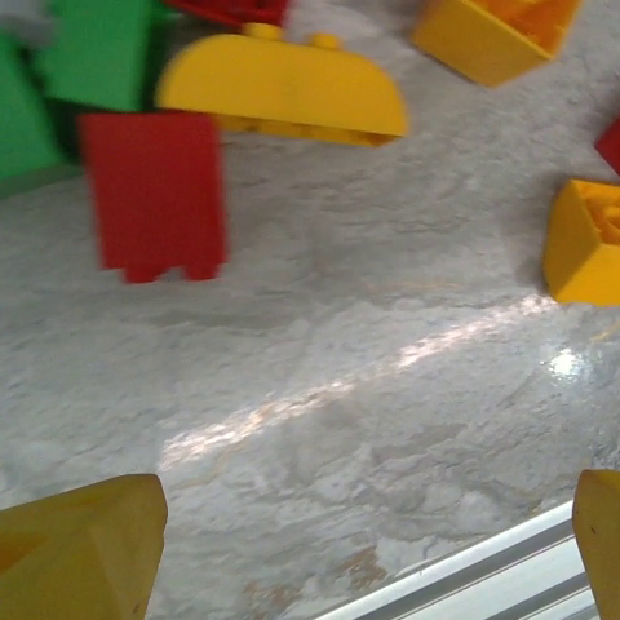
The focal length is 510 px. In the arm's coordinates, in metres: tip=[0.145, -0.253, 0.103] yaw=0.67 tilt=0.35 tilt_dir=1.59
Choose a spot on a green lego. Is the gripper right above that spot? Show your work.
Green lego: pixel (100, 61)
Where the gripper would land: (312, 368)
Offset right in the image ≈ -0.054 m
Offset up in the image ≈ 0.088 m
Image right, in the arm's axes = (cos(yaw), sin(yaw)) = (cos(0.67), sin(0.67)) = (0.784, 0.621)
Image up, in the arm's axes = (-sin(yaw), cos(yaw)) = (-0.621, 0.784)
Move = offset right * image right + offset up * image up = -0.054 * (0.784, 0.621) + 0.088 * (-0.621, 0.784) = (-0.097, 0.035) m
Goal = tip + move = (0.145, -0.253) + (-0.097, 0.035) = (0.048, -0.218) m
Length of the move = sqrt((-0.097)^2 + 0.035^2) = 0.103 m
Lined up (within 0.02 m)? 0.103 >= 0.02, so no
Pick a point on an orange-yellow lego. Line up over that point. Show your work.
Orange-yellow lego: pixel (490, 39)
Where the gripper would land: (312, 368)
Offset right in the image ≈ 0.045 m
Offset up in the image ≈ 0.098 m
Image right, in the arm's axes = (cos(yaw), sin(yaw)) = (cos(0.67), sin(0.67)) = (0.784, 0.621)
Image up, in the arm's axes = (-sin(yaw), cos(yaw)) = (-0.621, 0.784)
Move = offset right * image right + offset up * image up = 0.045 * (0.784, 0.621) + 0.098 * (-0.621, 0.784) = (-0.026, 0.105) m
Goal = tip + move = (0.145, -0.253) + (-0.026, 0.105) = (0.119, -0.148) m
Length of the move = sqrt((-0.026)^2 + 0.105^2) = 0.108 m
Lined up before the move (within 0.02 m)? 0.108 >= 0.02, so no
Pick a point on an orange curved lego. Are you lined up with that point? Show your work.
Orange curved lego: pixel (266, 84)
Where the gripper would land: (312, 368)
Offset right in the image ≈ -0.014 m
Offset up in the image ≈ 0.085 m
Image right, in the arm's axes = (cos(yaw), sin(yaw)) = (cos(0.67), sin(0.67)) = (0.784, 0.621)
Image up, in the arm's axes = (-sin(yaw), cos(yaw)) = (-0.621, 0.784)
Move = offset right * image right + offset up * image up = -0.014 * (0.784, 0.621) + 0.085 * (-0.621, 0.784) = (-0.064, 0.058) m
Goal = tip + move = (0.145, -0.253) + (-0.064, 0.058) = (0.081, -0.195) m
Length of the move = sqrt((-0.064)^2 + 0.058^2) = 0.086 m
Lined up (within 0.02 m)? 0.086 >= 0.02, so no
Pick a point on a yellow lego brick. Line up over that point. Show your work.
Yellow lego brick: pixel (610, 244)
Where the gripper would land: (312, 368)
Offset right in the image ≈ 0.090 m
Offset up in the image ≈ 0.043 m
Image right, in the arm's axes = (cos(yaw), sin(yaw)) = (cos(0.67), sin(0.67)) = (0.784, 0.621)
Image up, in the arm's axes = (-sin(yaw), cos(yaw)) = (-0.621, 0.784)
Move = offset right * image right + offset up * image up = 0.090 * (0.784, 0.621) + 0.043 * (-0.621, 0.784) = (0.044, 0.090) m
Goal = tip + move = (0.145, -0.253) + (0.044, 0.090) = (0.189, -0.163) m
Length of the move = sqrt(0.044^2 + 0.090^2) = 0.100 m
Lined up before the move (within 0.02 m)? 0.100 >= 0.02, so no
